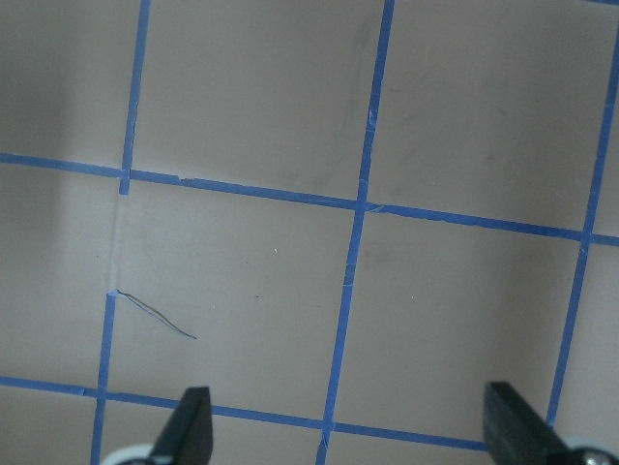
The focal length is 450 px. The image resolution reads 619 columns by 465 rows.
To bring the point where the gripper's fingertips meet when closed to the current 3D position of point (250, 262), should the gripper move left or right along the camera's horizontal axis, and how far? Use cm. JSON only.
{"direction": "left", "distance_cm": 7.6}

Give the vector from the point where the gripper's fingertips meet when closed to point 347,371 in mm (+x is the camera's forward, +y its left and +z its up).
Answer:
(322, -27, -91)

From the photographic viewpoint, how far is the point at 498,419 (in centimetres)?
13.4

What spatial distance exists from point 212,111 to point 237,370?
0.895 ft

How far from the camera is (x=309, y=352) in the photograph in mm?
480

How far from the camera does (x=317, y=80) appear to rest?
0.456 meters

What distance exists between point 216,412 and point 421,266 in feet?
0.884

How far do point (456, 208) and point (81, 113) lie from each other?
398mm

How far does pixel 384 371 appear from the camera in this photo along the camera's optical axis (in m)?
0.481

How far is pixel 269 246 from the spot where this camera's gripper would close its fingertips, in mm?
319

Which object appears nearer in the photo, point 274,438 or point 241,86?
point 241,86

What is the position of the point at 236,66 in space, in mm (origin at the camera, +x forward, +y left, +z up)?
(455, 76, 168)

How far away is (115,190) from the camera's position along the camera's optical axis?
0.467m

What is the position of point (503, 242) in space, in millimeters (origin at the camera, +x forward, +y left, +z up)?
(469, -200, -11)

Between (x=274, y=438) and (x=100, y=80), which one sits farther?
(x=274, y=438)

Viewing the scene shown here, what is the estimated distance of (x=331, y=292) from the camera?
47.5cm

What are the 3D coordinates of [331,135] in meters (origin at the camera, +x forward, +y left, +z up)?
(0.460, -0.020, 0.100)

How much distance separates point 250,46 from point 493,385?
0.409 meters

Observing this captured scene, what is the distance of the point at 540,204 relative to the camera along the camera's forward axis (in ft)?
1.526

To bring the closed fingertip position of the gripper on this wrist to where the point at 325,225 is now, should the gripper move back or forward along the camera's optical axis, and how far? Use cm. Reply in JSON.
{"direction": "forward", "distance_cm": 30.8}

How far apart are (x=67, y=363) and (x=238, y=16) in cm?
40.6

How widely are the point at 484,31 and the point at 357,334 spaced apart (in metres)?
0.335

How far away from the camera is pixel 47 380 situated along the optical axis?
48.5 centimetres

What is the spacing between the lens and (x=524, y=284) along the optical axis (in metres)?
0.472
